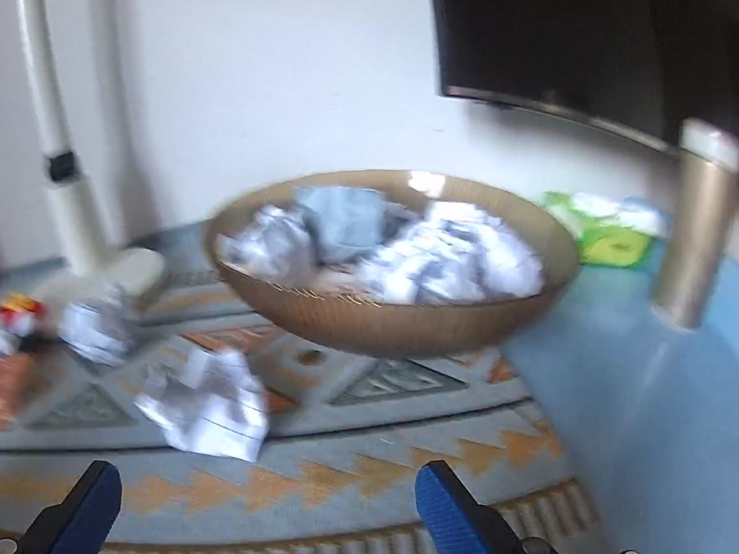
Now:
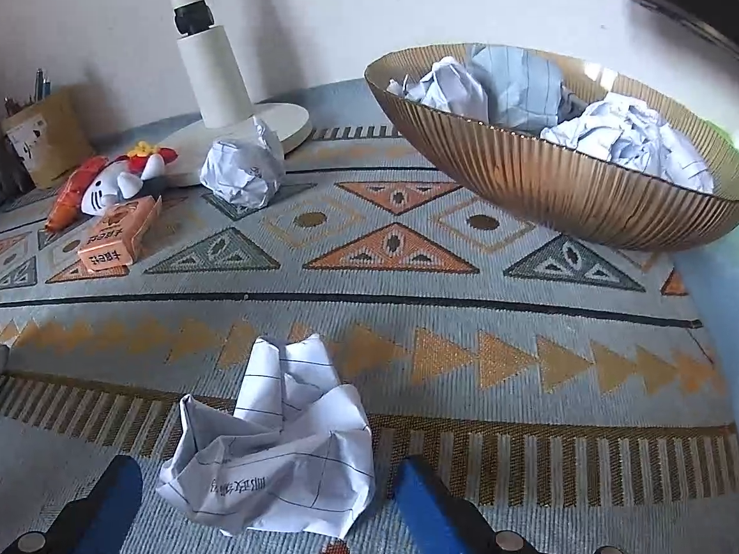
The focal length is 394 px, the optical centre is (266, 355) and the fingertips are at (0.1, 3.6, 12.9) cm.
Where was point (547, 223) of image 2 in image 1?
[366, 355]
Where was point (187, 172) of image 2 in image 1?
[57, 327]
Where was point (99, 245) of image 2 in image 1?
out of view
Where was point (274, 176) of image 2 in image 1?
[129, 336]
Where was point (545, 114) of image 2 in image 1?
[369, 245]
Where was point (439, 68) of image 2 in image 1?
[267, 224]
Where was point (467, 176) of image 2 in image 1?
[287, 328]
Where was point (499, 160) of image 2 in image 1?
[308, 318]
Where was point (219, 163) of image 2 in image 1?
[82, 326]
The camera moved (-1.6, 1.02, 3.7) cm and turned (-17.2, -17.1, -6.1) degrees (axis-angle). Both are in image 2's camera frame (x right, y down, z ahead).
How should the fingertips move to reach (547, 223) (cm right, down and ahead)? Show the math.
Same point in image 1: (366, 355)
Lens distortion: too large to triangulate
Estimated depth ≈ 14.5 cm
Right of the camera ≈ 13.4 cm
Down from the camera ≈ -6.3 cm
From the fingertips = (right, down, depth) - fingertips = (13.4, -6.3, 14.5) - (0.1, 3.6, 12.9) = (13.3, -9.9, 1.6) cm
If I closed now, would that point be between the fingertips? no
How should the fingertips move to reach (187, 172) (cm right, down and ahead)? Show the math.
Same point in image 1: (57, 327)
Lens distortion: too large to triangulate
Estimated depth ≈ 27.4 cm
Right of the camera ≈ -6.1 cm
Down from the camera ≈ -14.0 cm
From the fingertips = (right, down, depth) - fingertips = (-6.1, -14.0, 27.4) - (0.1, 3.6, 12.9) = (-6.2, -17.6, 14.5) cm
If I closed now, would that point be between the fingertips? no
